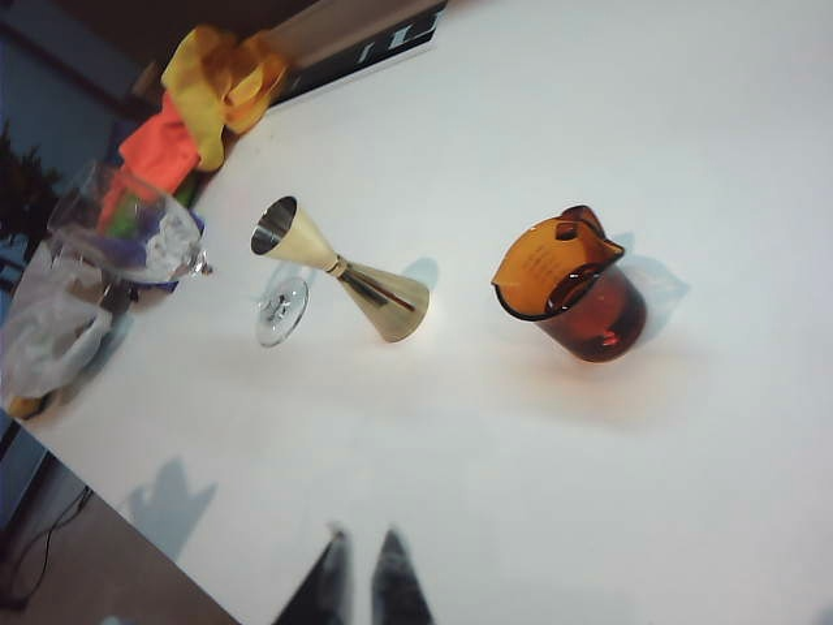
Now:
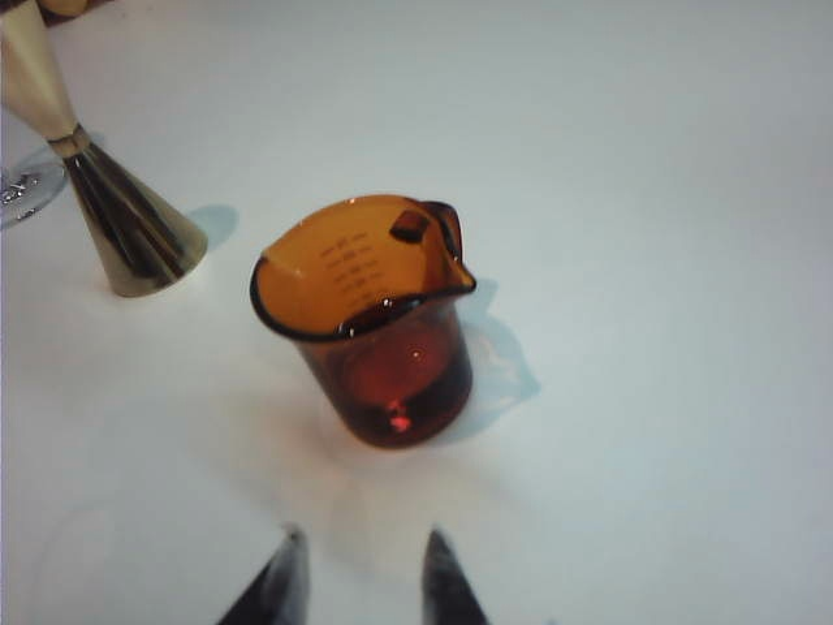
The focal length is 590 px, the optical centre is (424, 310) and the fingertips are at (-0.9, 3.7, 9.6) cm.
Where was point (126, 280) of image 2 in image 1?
[396, 329]
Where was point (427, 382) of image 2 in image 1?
[617, 311]
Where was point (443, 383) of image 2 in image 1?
[627, 308]
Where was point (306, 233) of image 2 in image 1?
[511, 260]
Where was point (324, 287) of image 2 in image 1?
[531, 284]
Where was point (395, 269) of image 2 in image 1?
[566, 257]
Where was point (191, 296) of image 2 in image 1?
[439, 324]
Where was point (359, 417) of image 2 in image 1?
[585, 348]
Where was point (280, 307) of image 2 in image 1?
[521, 308]
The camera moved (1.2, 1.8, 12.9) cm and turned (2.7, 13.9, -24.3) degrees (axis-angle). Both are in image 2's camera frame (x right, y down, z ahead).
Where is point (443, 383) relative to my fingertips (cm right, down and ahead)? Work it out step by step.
Match in image 1: (627, 308)
Lens distortion: small, but there's too little parallax to triangulate reliably
Estimated depth ≈ 18.5 cm
Right of the camera = (x - centre x) × depth / focal length = (443 - 424) × 18.5 / 590 = 0.6 cm
Down from the camera = (y - centre y) × depth / focal length = (383 - 310) × 18.5 / 590 = 2.3 cm
From the fingertips = (right, down, depth) - fingertips = (0.6, 2.3, 18.5) - (-0.9, 3.7, 9.6) = (1.5, -1.4, 8.9) cm
Between the fingers? no
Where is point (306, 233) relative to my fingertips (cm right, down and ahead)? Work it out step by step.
Match in image 1: (511, 260)
Lens distortion: small
Corrected for the turn = (511, 260) rotated by (-2.7, -13.9, 24.3) degrees = (378, 297)
Parallax in x = 378 - 306 = 72 px
Pixels from centre = 378 - 424 = -46 px
Depth = (focal length × move right - pixels from centre × move ahead) / parallax = (590 × 1.2 - (-46) × 12.9) / 72 = (708 - (-593.4)) / 72 = 1301.4 / 72 = 18.1 cm
Right of the camera = (x - centre x) × depth / focal length = (306 - 424) × 18.1 / 590 = -3.6 cm
Down from the camera = (y - centre y) × depth / focal length = (233 - 310) × 18.1 / 590 = -2.4 cm
From the fingertips = (right, down, depth) - fingertips = (-3.6, -2.4, 18.1) - (-0.9, 3.7, 9.6) = (-2.7, -6.1, 8.5) cm
Between the fingers? no
